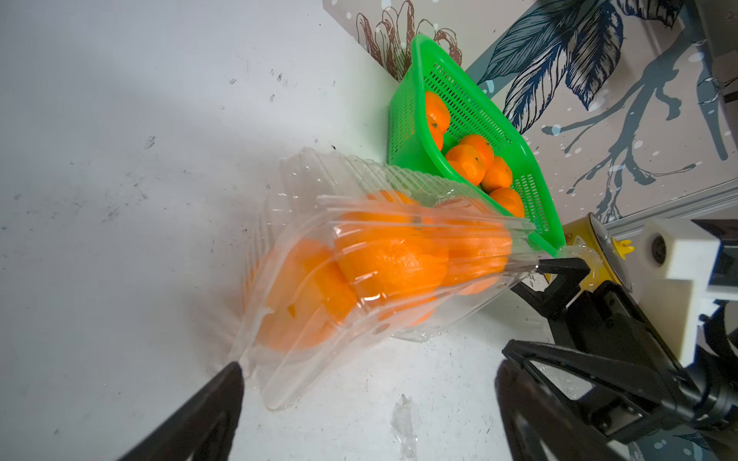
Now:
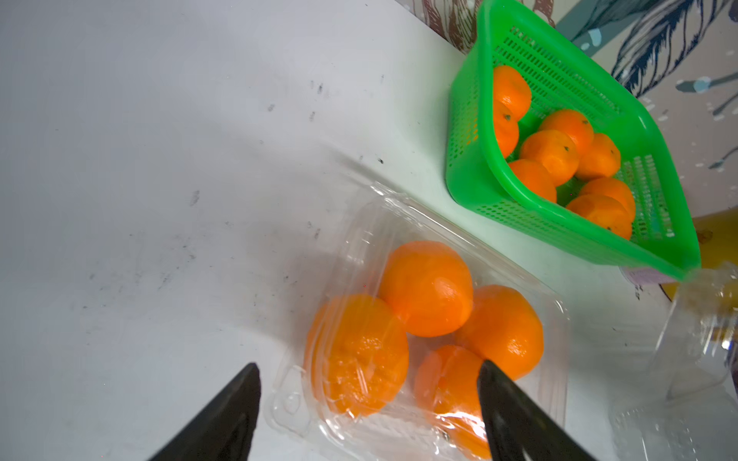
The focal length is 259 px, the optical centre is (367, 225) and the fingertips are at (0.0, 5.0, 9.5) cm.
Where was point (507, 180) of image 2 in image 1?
[439, 159]
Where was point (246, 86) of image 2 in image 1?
[209, 58]
